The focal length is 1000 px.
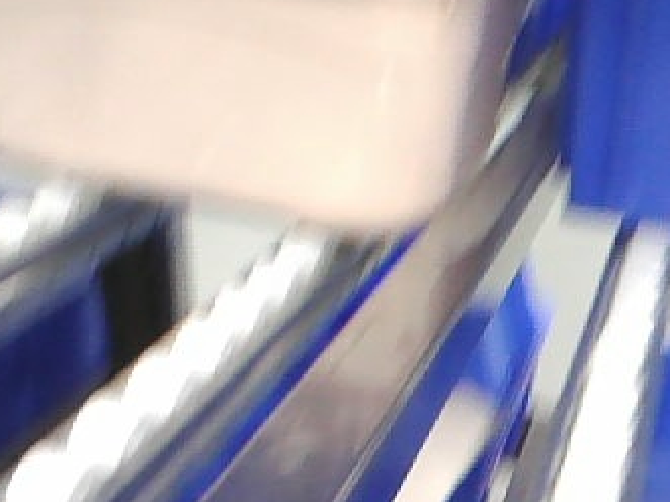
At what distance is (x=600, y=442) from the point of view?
375mm

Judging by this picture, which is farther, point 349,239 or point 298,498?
point 349,239

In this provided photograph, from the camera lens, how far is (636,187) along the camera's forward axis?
561 millimetres

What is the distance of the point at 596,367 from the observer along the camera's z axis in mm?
427

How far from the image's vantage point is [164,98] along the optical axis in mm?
511

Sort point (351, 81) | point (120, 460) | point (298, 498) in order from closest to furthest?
point (298, 498), point (120, 460), point (351, 81)

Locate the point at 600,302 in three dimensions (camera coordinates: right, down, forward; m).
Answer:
(0.131, 0.025, 0.488)

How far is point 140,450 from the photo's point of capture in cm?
36.2

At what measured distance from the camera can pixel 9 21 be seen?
52.3 centimetres

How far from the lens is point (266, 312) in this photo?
1.500 feet

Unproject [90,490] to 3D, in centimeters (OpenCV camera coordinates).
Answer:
(-8.2, 8.1, 33.8)

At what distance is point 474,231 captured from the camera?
0.484 meters

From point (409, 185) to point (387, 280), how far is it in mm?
87

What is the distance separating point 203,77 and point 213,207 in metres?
0.070

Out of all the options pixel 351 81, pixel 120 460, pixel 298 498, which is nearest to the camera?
pixel 298 498

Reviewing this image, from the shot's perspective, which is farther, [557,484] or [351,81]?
[351,81]

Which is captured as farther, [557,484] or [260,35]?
[260,35]

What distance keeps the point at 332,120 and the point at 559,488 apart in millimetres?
215

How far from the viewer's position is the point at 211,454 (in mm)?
384

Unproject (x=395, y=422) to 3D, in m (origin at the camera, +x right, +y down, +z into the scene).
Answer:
(0.020, 0.058, 0.334)

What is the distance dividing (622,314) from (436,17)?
6.49 inches

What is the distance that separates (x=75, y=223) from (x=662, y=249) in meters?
0.322

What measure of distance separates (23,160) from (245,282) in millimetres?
172
